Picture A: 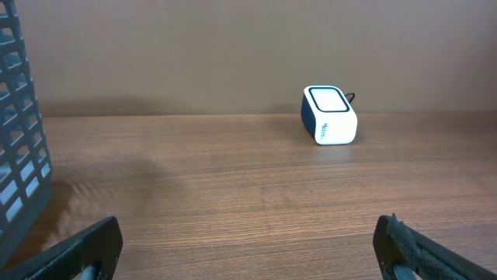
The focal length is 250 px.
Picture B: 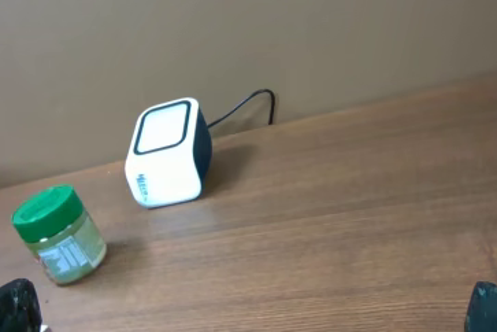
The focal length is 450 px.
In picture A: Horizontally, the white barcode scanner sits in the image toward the right.
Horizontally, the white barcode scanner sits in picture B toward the left.
